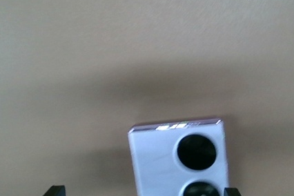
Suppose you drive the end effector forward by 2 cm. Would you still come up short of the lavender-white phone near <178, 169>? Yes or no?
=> yes
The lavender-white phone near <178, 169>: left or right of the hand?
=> right
